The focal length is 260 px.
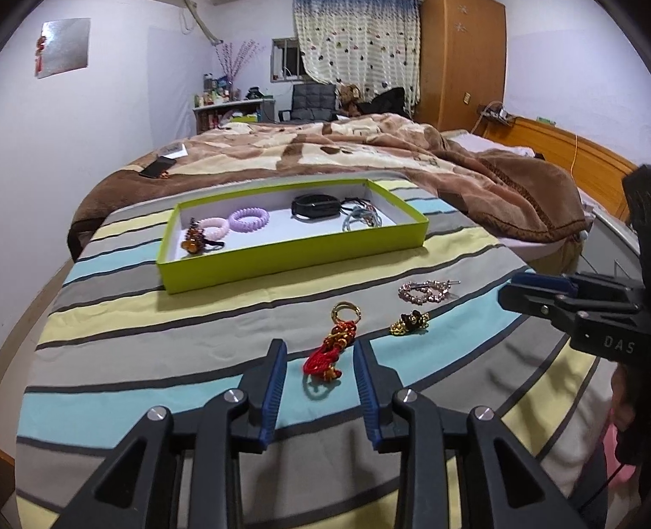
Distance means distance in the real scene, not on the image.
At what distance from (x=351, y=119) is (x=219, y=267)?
1.53 meters

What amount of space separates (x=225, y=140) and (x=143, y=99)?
1.15 metres

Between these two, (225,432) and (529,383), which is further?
(529,383)

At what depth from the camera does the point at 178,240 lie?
27.7 centimetres

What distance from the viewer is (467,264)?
26.4 centimetres

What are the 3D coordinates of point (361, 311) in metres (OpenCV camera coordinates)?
(0.028, 0.037, 0.203)

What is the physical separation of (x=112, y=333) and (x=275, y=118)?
2631 mm

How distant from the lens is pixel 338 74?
211.3 cm

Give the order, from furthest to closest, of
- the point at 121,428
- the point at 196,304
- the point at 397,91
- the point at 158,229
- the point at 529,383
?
the point at 397,91 > the point at 158,229 > the point at 196,304 > the point at 529,383 > the point at 121,428

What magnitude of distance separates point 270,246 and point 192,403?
137 millimetres

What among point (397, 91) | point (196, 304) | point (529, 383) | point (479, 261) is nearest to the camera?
point (529, 383)

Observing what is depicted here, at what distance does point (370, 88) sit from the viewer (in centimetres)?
219.9

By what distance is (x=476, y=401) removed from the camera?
0.438 feet

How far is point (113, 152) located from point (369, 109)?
2.12 meters

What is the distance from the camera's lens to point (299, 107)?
2.27 metres

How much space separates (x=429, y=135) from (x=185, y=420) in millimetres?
1504

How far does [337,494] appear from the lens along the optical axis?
0.09 meters

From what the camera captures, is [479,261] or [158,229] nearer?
[479,261]

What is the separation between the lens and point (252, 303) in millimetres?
203

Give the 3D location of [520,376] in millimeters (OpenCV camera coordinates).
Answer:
(150, 82, 145)

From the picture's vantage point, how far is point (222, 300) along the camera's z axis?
20.4 centimetres

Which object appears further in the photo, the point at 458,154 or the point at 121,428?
the point at 458,154

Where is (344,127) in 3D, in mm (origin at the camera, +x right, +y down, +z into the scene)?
(105, -745, 1282)
